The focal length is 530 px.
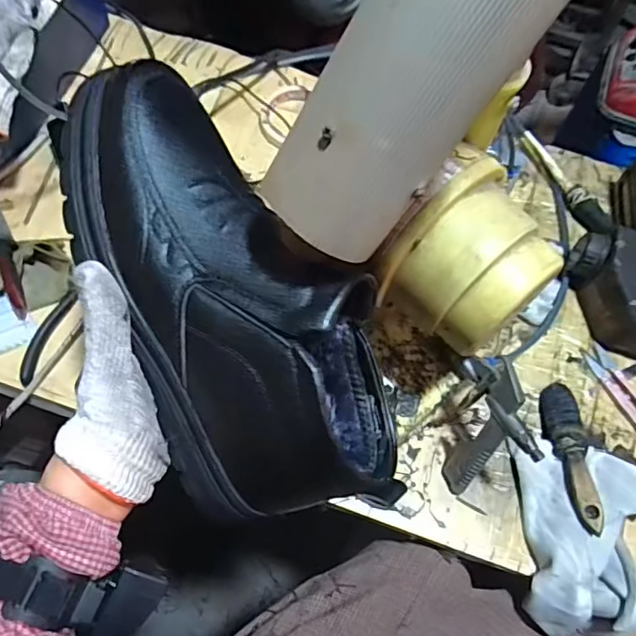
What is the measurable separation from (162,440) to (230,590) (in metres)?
0.658

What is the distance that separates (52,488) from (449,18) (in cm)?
29.1

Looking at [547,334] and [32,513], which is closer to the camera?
[32,513]

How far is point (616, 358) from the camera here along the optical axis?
558 millimetres

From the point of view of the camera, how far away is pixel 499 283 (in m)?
0.344

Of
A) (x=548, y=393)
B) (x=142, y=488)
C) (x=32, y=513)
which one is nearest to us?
(x=32, y=513)

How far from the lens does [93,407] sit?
0.947ft

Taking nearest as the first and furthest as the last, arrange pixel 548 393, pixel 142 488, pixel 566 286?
1. pixel 142 488
2. pixel 548 393
3. pixel 566 286

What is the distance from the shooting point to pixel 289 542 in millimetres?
885

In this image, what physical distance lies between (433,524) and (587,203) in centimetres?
40.5

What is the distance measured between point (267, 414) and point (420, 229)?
0.157 meters

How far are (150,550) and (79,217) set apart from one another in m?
0.715

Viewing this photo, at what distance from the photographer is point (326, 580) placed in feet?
1.495

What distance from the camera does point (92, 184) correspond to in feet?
0.994

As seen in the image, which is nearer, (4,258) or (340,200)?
(340,200)

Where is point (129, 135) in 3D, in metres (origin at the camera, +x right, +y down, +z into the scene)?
(-0.105, -0.097, 0.307)

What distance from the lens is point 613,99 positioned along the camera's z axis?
940 mm

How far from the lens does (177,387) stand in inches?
11.96

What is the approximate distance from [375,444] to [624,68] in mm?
899

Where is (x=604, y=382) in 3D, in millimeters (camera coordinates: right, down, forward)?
(286, 69, 538)

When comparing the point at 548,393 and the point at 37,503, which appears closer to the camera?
the point at 37,503

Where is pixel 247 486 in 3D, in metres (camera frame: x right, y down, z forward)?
(-0.044, 0.104, 0.305)

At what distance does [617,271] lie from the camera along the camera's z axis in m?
0.529
